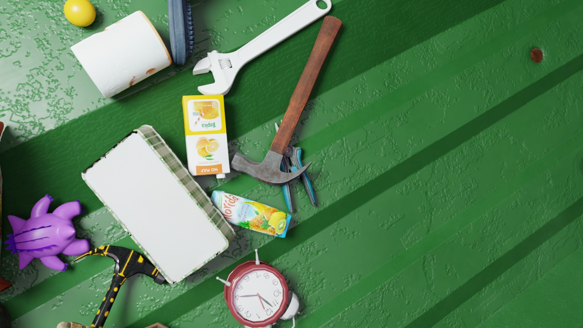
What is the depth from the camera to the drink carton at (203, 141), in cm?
62.4
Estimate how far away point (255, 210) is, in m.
0.616
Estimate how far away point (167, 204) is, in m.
0.557
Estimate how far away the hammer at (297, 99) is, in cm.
66.6
